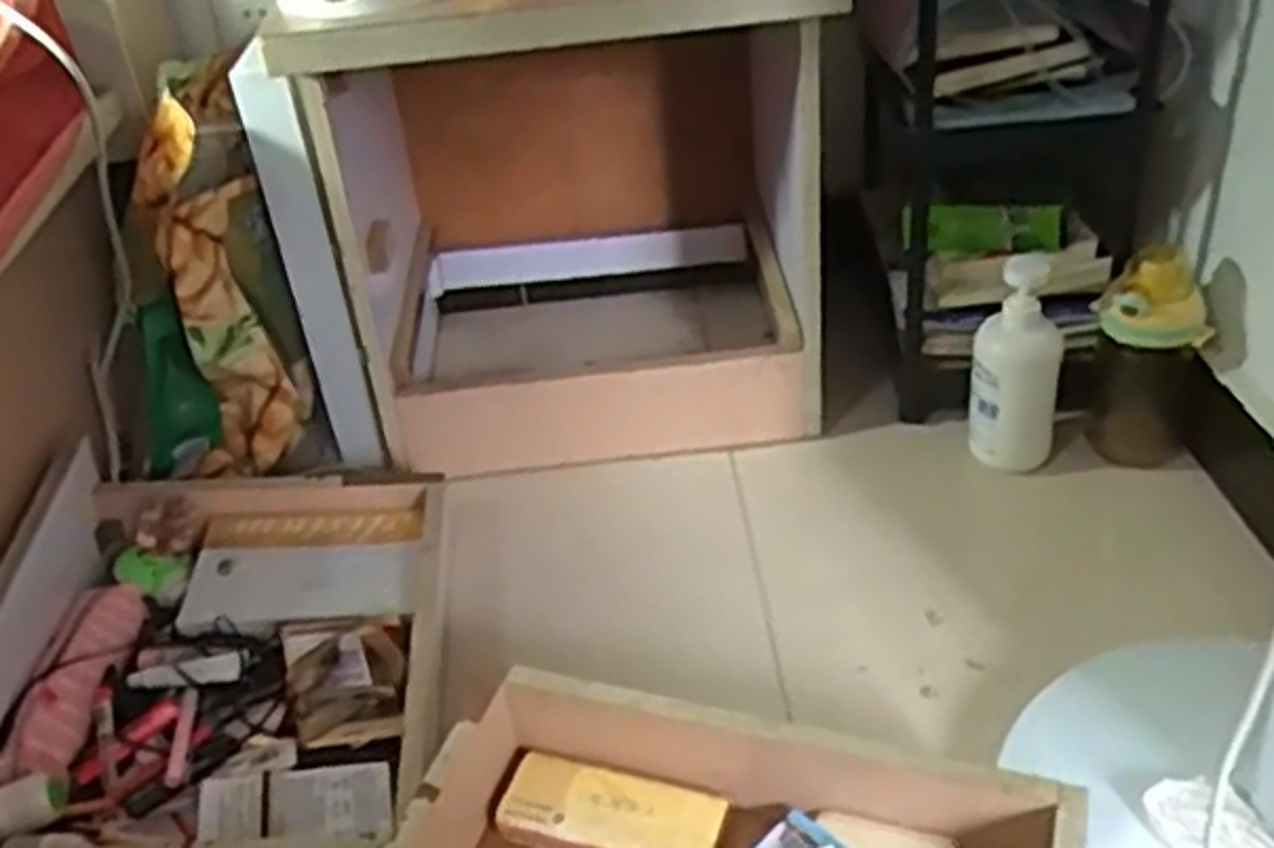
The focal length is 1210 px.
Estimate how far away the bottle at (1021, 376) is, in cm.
107.4
